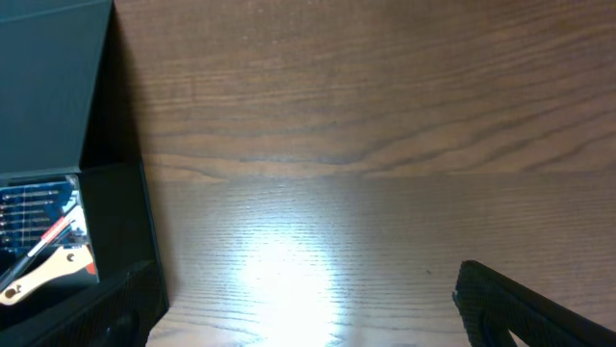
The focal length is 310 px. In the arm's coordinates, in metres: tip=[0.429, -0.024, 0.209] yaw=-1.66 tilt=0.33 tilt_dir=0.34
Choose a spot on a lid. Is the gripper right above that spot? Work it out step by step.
Lid: pixel (52, 37)
Going straight down, the gripper lands at: (337, 178)
Gap right in the image ~ -0.291 m
Gap up in the image ~ 0.140 m
Image right, in the arm's axes = (cos(yaw), sin(yaw)) = (cos(-1.66), sin(-1.66)) = (-0.089, -0.996)
Image up, in the arm's axes = (-sin(yaw), cos(yaw)) = (0.996, -0.089)
Move = gap right * image right + gap up * image up = -0.291 * (-0.089, -0.996) + 0.140 * (0.996, -0.089) = (0.165, 0.277) m
Goal = tip + move = (0.429, -0.024) + (0.165, 0.277) = (0.594, 0.253) m
Length of the move = sqrt(0.165**2 + 0.277**2) = 0.322 m
Lined up (within 0.02 m)? 0.322 >= 0.02, so no
